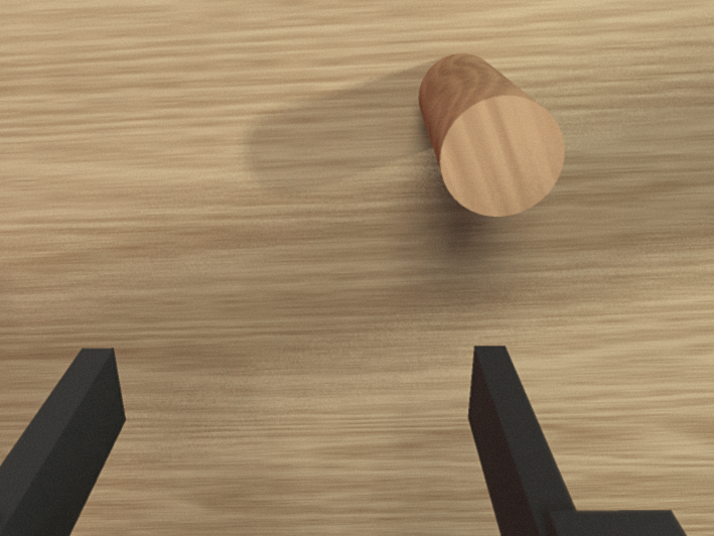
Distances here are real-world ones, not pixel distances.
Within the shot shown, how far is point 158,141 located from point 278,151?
0.121ft

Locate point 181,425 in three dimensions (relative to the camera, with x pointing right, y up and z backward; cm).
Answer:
(-6.6, -5.9, -24.7)

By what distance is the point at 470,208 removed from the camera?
5.30 inches

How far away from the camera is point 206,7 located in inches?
7.37

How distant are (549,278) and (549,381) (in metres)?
0.04

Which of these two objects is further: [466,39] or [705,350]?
[705,350]

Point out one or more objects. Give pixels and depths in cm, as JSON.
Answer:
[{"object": "cylinder", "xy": [488, 137], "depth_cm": 12.9}]

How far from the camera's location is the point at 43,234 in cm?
21.7

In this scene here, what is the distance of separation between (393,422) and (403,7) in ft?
0.47

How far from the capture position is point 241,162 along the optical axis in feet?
0.67

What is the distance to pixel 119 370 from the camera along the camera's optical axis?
238 mm

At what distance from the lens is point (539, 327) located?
227 millimetres

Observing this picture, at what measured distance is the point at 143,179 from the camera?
0.21 meters

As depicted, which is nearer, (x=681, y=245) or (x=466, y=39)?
(x=466, y=39)

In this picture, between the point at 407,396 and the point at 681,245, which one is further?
the point at 407,396

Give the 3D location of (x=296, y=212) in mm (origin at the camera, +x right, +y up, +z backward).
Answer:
(-19, 18, -212)

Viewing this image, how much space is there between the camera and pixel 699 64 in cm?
19.0

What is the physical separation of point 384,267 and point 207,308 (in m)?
0.06
